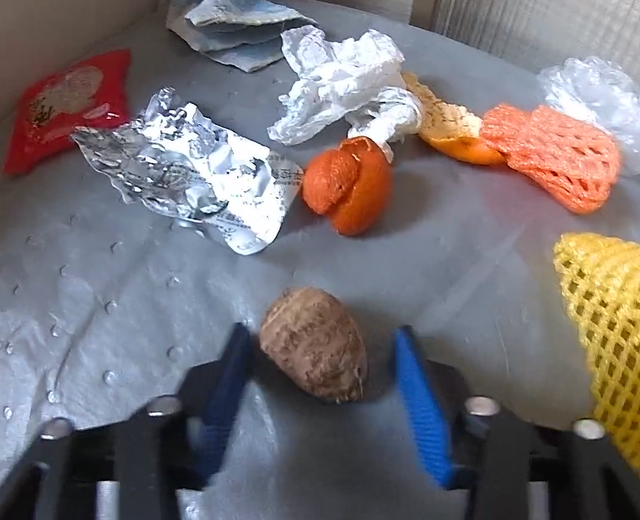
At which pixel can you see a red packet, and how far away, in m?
(70, 108), 0.182 m

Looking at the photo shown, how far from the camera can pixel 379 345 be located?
0.422 ft

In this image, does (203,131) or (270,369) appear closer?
(270,369)

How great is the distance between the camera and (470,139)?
0.166 m

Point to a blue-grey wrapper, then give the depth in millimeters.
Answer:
[231, 16], 194 millimeters

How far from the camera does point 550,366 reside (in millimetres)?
125

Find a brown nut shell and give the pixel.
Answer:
(314, 361)

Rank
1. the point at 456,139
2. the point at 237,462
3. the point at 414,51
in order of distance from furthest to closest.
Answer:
the point at 414,51 → the point at 456,139 → the point at 237,462

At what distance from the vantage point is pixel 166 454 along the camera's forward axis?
0.063 meters

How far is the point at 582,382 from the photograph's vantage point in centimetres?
12.1

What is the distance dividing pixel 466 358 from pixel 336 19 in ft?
0.901

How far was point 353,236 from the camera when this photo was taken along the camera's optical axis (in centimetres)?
15.2

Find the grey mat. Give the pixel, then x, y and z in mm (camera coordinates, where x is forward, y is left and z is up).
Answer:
(85, 326), at (125, 92, -27)

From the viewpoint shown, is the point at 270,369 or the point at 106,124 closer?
the point at 270,369

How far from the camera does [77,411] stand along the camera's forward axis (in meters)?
0.108

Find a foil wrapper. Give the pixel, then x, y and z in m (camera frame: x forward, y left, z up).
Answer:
[188, 169], at (0.161, 0.061, 0.041)

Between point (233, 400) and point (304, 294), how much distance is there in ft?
0.127

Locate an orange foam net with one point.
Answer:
(556, 153)

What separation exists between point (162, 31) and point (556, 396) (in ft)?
1.177

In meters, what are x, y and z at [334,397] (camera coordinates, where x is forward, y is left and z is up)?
(0.109, -0.005, -0.042)

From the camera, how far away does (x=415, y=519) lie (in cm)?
9.7

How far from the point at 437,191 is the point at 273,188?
76 millimetres

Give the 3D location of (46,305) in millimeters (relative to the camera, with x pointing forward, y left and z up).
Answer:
(128, 117, -20)
